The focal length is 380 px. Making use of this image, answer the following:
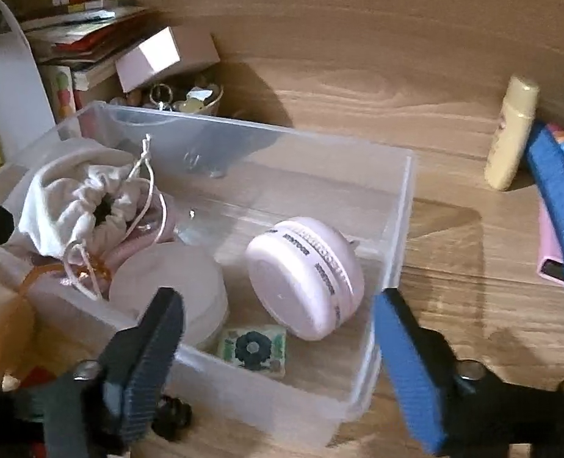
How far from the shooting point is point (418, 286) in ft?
0.755

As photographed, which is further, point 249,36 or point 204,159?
point 249,36

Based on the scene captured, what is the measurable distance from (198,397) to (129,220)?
0.381ft

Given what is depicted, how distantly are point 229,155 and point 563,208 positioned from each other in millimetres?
238

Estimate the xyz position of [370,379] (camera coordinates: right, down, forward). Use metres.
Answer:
(0.029, 0.049, 0.113)

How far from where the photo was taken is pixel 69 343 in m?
0.198

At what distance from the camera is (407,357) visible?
87mm

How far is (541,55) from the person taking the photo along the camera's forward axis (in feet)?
0.816

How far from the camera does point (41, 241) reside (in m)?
0.191

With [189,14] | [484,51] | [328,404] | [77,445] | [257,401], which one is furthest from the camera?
[189,14]

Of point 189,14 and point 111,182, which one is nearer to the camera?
point 111,182

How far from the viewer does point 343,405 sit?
0.353 feet

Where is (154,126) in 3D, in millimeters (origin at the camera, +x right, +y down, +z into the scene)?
(-95, -76, 263)

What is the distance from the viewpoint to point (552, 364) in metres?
0.176

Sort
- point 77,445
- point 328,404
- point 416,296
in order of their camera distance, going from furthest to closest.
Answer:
point 416,296 → point 328,404 → point 77,445

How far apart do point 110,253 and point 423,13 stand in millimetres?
301

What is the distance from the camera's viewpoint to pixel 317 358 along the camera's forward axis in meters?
0.196

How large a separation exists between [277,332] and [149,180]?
0.125m

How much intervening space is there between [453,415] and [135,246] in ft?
0.647

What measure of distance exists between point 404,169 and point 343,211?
0.058m

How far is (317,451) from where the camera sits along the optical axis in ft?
0.520

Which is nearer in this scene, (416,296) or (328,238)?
(328,238)

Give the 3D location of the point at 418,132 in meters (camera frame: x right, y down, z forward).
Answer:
(0.132, -0.092, 0.338)
